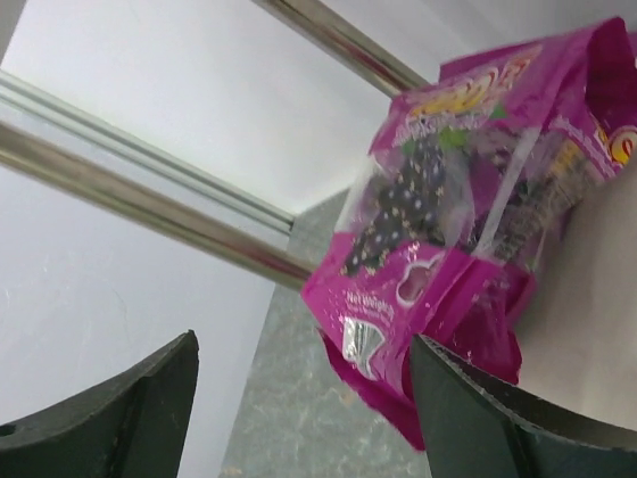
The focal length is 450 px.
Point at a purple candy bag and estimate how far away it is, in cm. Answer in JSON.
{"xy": [485, 154], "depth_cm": 17.8}
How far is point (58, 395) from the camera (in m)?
0.58
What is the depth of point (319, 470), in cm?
40.7
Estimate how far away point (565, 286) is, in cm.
19.9
